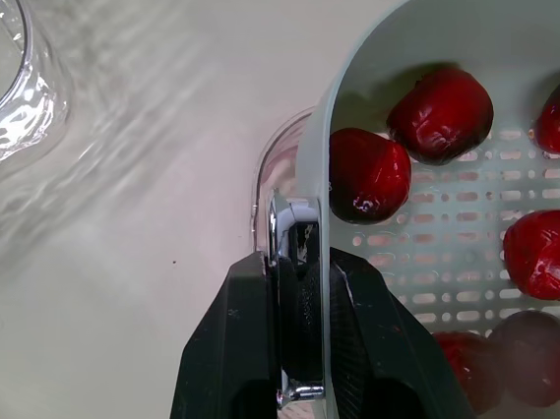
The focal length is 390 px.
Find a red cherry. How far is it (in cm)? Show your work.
Location: (443, 117)
Edges: (413, 89), (473, 147)
Span in the image = √((473 − 413)² + (147 − 89)²) = 83 px
True span ≈ 2.6 cm
Distance from the camera = focal length × true span / span in the image = 390 × 2.6 / 83 = 12.2 cm
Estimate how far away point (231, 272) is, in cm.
8.0
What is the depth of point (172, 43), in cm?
22.5
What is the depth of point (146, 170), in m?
0.223
